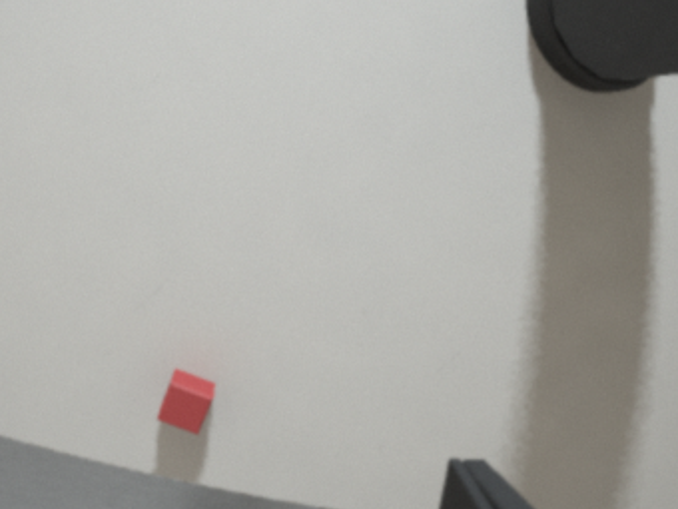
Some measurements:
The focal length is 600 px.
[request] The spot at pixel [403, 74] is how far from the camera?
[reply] approx. 309 mm
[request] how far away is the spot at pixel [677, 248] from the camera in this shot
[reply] approx. 354 mm
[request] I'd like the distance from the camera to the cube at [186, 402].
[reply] approx. 292 mm
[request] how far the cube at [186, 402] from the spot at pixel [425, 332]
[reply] approx. 136 mm
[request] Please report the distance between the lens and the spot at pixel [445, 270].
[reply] approx. 329 mm
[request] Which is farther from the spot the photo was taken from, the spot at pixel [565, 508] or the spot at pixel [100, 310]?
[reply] the spot at pixel [565, 508]
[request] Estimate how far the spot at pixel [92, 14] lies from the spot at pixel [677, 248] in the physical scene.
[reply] approx. 373 mm
